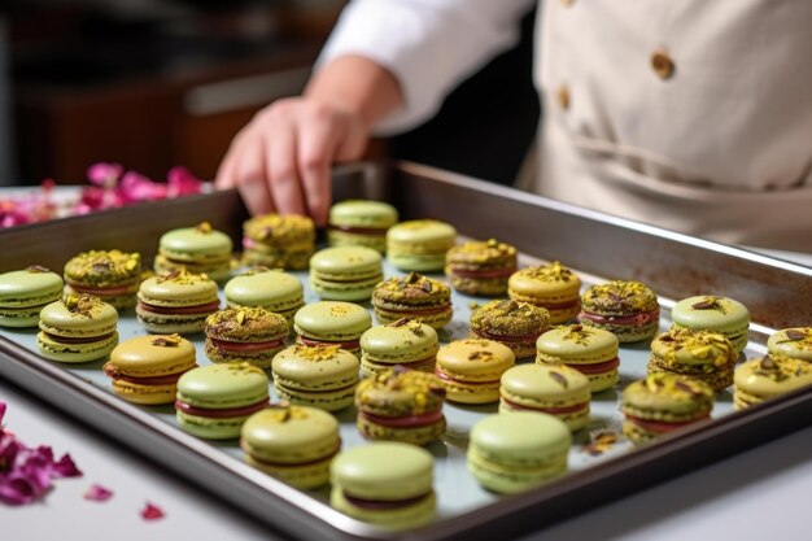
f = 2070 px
Give the depth of the macaron at pixel [518, 450] relative to the camera.
1: 89.3 cm 2: 203.9 cm 3: 59.1 cm 4: 135.0 cm
1
Does the macaron at pixel [518, 450] fit in 10 cm of space side to side?
1: No 2: Yes
2
length the macaron filling at pixel [221, 411] please
1: 6.3 cm 2: 13.4 cm 3: 4.3 cm 4: 9.2 cm
3
